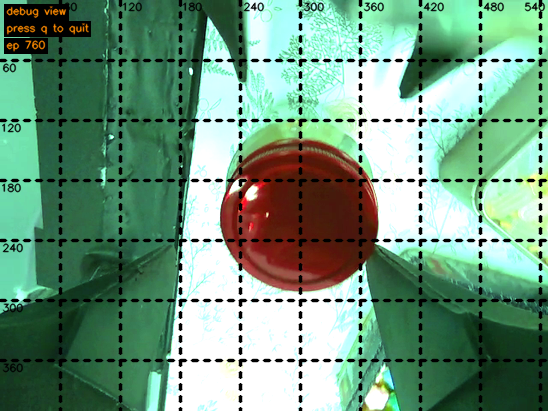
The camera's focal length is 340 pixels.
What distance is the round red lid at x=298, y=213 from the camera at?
0.124 m
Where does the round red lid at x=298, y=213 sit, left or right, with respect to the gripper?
right
